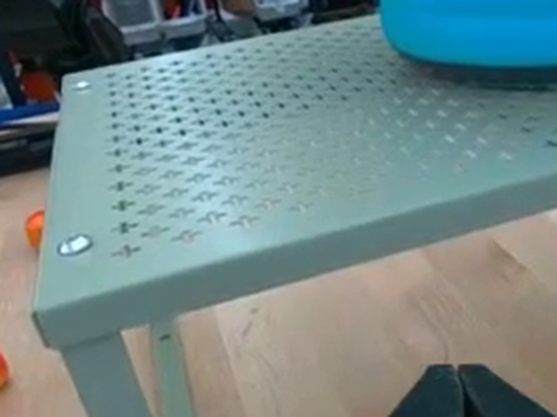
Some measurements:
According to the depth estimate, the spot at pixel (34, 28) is 65.6 cm from the camera.
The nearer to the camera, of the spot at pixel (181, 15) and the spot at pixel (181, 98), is the spot at pixel (181, 98).
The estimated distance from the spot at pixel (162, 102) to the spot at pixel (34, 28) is 40.4 cm.
